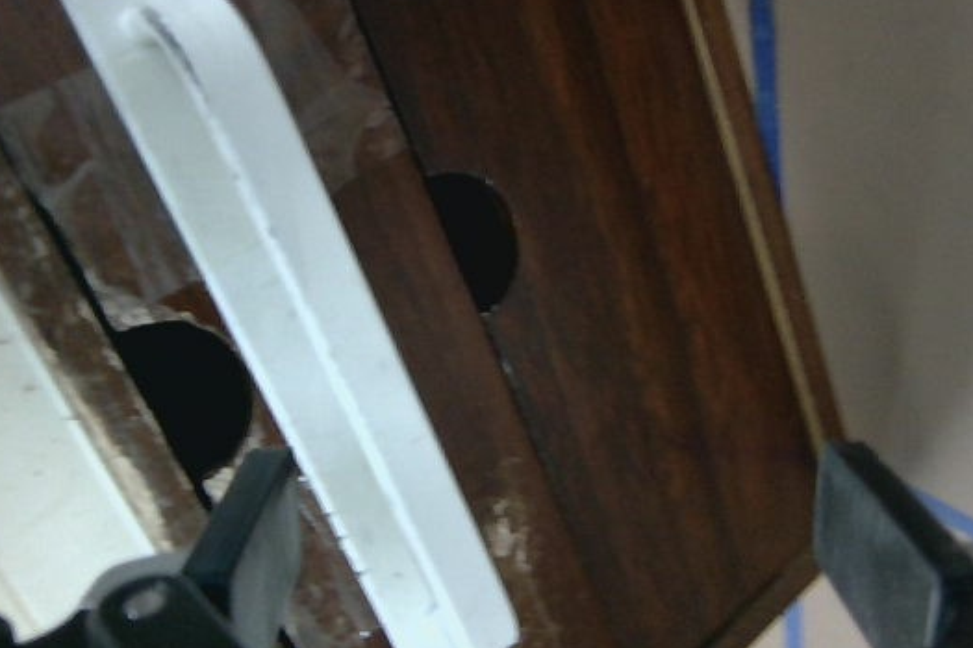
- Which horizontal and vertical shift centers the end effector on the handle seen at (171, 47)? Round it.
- 7 cm left and 7 cm up.
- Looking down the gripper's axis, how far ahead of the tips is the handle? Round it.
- 1 cm.
